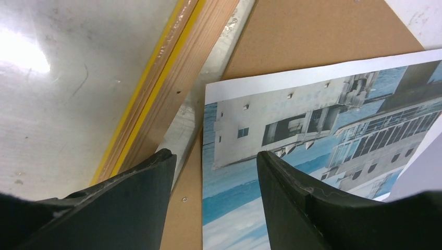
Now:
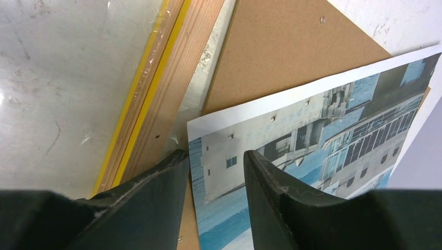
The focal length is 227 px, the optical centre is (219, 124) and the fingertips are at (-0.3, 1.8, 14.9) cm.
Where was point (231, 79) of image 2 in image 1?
[254, 48]
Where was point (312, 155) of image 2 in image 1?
[322, 141]
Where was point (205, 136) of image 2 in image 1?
[221, 101]
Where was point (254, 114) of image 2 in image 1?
[271, 88]
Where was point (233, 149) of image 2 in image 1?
[246, 120]
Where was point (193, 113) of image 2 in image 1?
[213, 77]
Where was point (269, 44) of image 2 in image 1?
[298, 17]
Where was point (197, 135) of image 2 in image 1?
[214, 100]
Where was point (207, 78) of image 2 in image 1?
[231, 43]
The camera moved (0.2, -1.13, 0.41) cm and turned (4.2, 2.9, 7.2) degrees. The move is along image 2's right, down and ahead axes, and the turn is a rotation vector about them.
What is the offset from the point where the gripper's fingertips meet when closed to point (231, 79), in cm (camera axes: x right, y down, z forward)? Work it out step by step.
Same point in image 1: (254, 48)
Lens distortion: small
With the camera's turn undone = (254, 48) rotated by (-4.2, -2.9, -7.2) degrees = (233, 63)
Parallax in y = 63 - 79 = -16 px
Pixels from centre = 63 - 124 = -61 px
Depth = (focal length * move down - pixels from centre * move ahead) / parallax = (227 * (-1.13) - (-61) * 0.41) / (-16) = (-256.51 - (-25.01)) / (-16) = -231.5 / (-16) = 14.5 cm
Right of the camera = (x - centre x) * depth / focal length = (231 - 219) * 14.5 / 227 = 0.8 cm
Down from the camera = (y - centre y) * depth / focal length = (79 - 124) * 14.5 / 227 = -2.9 cm
From the fingertips = (right, down, depth) - fingertips = (0.8, -2.9, 14.5) - (-0.3, 1.8, 14.9) = (1.1, -4.7, -0.4) cm
Would closing now pinch that exact spot? no
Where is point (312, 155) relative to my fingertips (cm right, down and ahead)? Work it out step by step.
Same point in image 1: (322, 141)
Lens distortion: small, but the parallax is too slight for a reliable depth
Depth ≈ 23.7 cm
Right of the camera = (x - centre x) * depth / focal length = (312 - 219) * 23.7 / 227 = 9.7 cm
Down from the camera = (y - centre y) * depth / focal length = (155 - 124) * 23.7 / 227 = 3.2 cm
From the fingertips = (right, down, depth) - fingertips = (9.7, 3.2, 23.7) - (-0.3, 1.8, 14.9) = (10.0, 1.4, 8.8) cm
Would closing now pinch that exact spot? no
